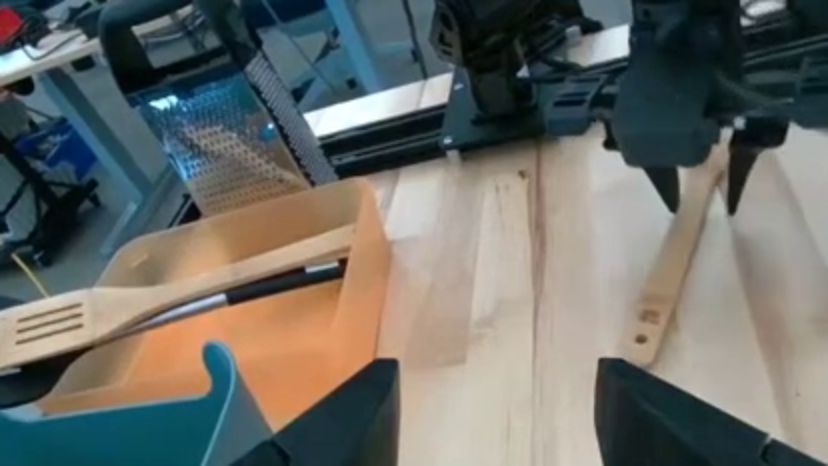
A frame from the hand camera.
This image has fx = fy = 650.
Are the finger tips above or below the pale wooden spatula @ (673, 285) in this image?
below
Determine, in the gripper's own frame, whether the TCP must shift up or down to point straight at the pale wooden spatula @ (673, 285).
down
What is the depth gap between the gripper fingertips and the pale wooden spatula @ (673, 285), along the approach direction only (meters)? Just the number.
0.303
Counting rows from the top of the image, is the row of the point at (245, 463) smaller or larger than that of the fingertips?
larger
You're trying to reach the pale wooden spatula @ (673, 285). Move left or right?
right
